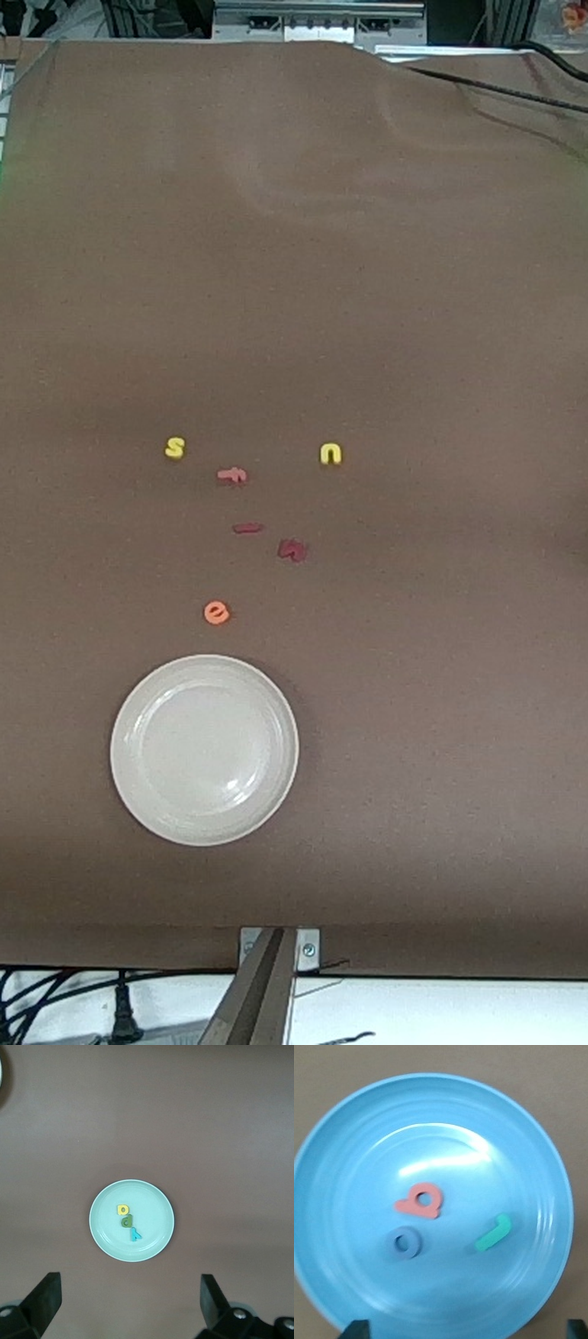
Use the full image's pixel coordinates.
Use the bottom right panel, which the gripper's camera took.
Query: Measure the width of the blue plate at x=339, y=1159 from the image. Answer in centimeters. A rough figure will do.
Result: ~20 cm.
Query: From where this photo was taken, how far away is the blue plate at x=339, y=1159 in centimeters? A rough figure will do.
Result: ~24 cm.
